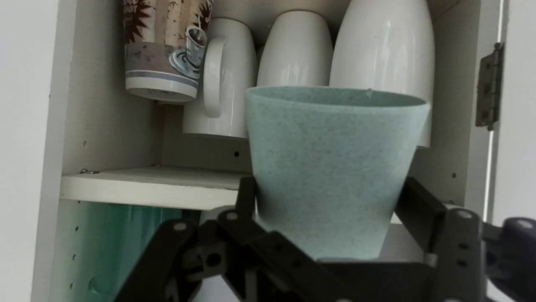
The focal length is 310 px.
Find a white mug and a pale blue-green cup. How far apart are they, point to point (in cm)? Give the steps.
White mug: at (215, 113), depth ≈ 35.0 cm
Pale blue-green cup: at (333, 135), depth ≈ 11.7 cm
Offset in the image plane ≈ 9.4 cm
Depth offset = 35.0 − 11.7 = 23.3 cm
Straight-line distance = √(offset in the image plane² + depth offset²) = √(9.4² + 23.3²) = 25.1 cm
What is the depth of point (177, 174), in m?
0.338
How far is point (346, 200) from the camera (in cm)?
12.9
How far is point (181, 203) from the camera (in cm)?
24.2
